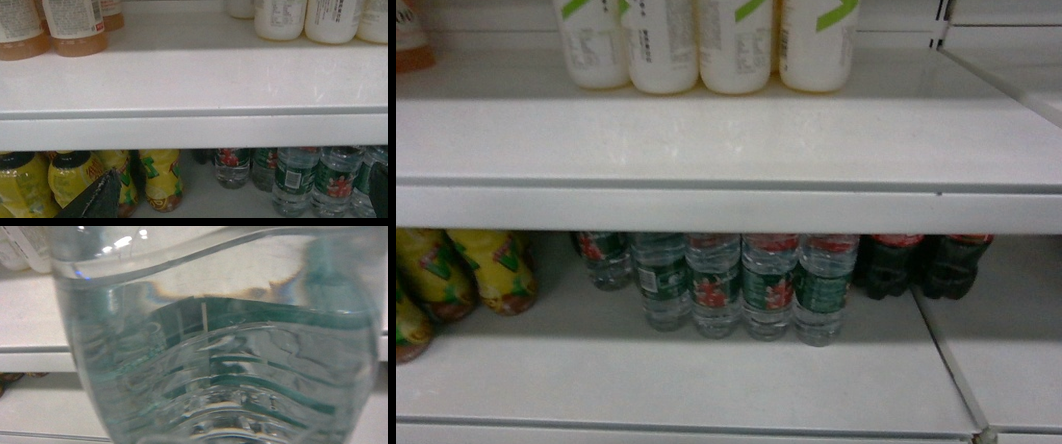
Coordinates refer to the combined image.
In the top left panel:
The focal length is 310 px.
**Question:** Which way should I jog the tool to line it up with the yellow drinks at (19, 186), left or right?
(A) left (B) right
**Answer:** A

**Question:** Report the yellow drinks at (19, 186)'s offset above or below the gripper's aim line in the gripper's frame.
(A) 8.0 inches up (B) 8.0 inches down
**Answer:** B

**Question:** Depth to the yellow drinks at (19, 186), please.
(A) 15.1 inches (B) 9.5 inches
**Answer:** A

